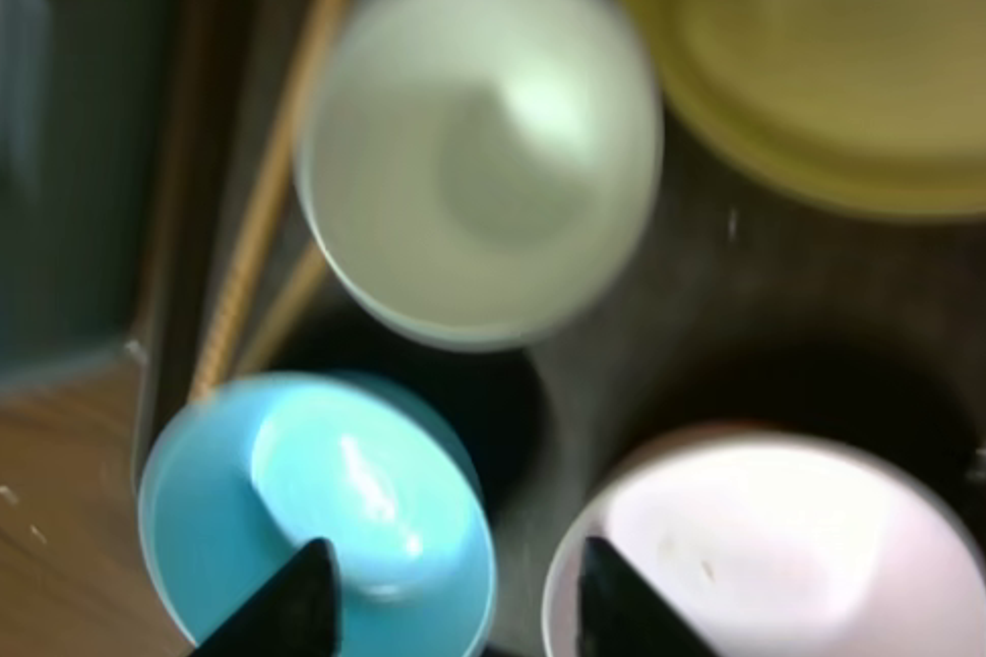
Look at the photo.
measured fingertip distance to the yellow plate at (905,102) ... 19.5 centimetres
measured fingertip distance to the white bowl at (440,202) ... 9.7 centimetres
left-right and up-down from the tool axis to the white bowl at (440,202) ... left by 0.3 centimetres; up by 3.8 centimetres
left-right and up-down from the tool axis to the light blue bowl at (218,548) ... left by 8.7 centimetres; down by 9.6 centimetres
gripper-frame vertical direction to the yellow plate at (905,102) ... up
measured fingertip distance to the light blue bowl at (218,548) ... 17.7 centimetres
